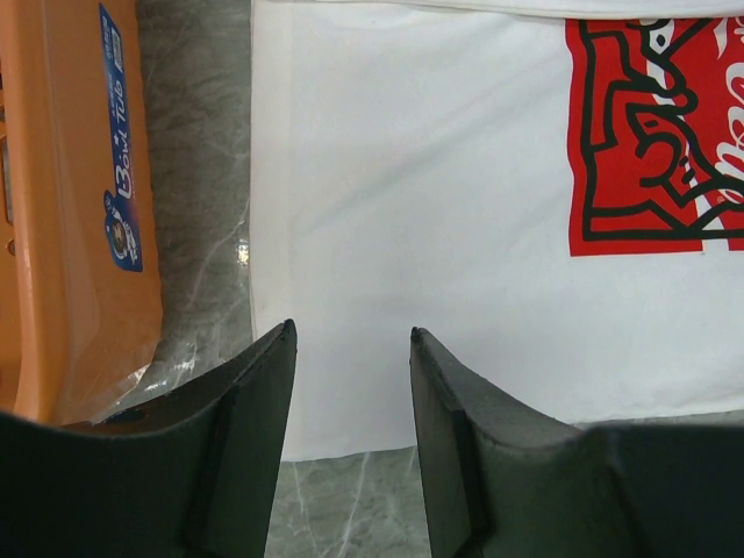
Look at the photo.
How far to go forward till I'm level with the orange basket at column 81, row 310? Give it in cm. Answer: 1.7
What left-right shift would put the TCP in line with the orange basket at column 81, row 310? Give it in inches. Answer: left by 4.1
